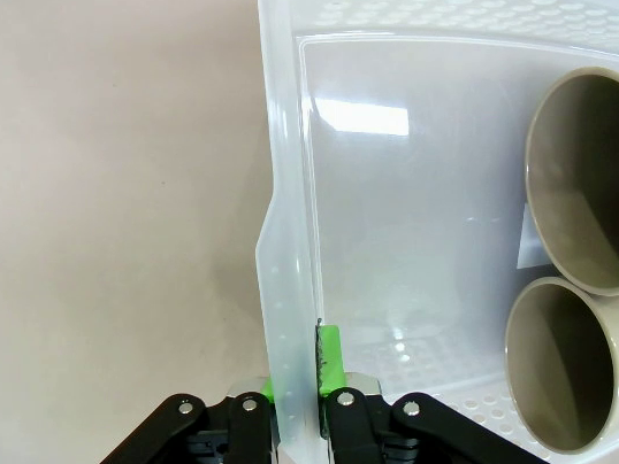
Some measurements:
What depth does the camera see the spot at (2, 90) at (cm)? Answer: 16.5
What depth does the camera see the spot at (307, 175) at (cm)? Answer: 17.9
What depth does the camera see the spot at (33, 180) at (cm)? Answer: 18.2
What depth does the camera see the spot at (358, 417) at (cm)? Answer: 9.5
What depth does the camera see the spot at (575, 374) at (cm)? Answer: 17.8
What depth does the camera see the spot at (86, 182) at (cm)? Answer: 18.5
